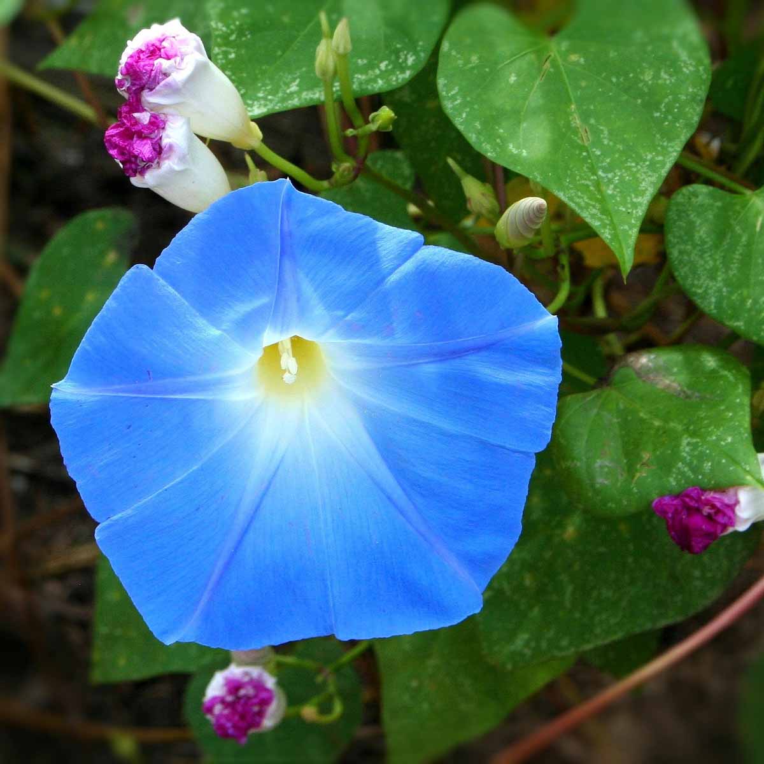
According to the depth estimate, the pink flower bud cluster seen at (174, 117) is 23cm from the camera.
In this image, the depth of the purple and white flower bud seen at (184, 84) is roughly 23cm.
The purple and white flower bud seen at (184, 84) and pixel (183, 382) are 5cm apart.
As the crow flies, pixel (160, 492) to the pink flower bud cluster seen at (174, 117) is 6cm.
